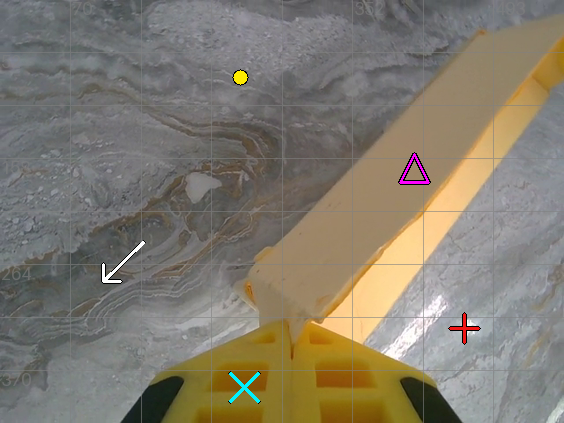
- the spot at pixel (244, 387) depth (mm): 72
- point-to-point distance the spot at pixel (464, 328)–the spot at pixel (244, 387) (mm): 206
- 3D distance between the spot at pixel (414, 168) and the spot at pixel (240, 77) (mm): 163
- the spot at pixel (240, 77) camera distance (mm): 235
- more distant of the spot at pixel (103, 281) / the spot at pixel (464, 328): spot at pixel (464, 328)
